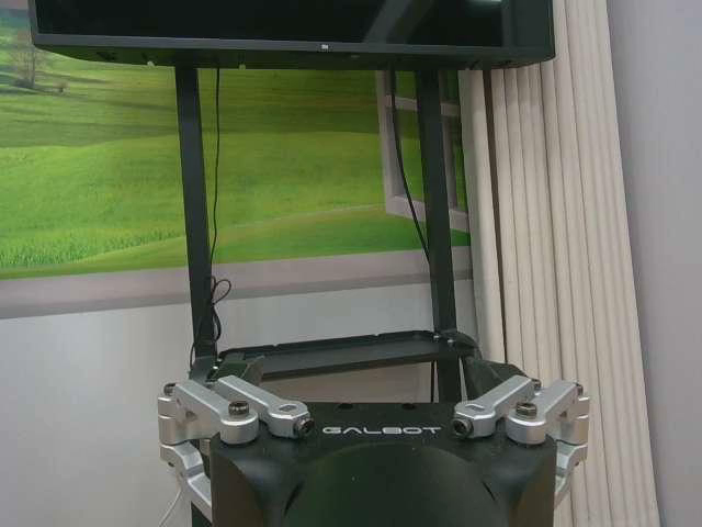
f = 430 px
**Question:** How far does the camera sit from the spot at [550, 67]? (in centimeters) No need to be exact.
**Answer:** Approximately 96cm

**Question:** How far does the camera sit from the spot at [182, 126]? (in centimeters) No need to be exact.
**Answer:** Approximately 84cm

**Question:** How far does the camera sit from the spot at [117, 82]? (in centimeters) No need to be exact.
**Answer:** Approximately 95cm

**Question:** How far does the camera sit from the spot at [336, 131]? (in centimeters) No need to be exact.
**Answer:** Approximately 103cm

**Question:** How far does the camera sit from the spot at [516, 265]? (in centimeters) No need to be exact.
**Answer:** Approximately 95cm

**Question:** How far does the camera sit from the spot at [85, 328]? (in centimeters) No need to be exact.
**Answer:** Approximately 94cm

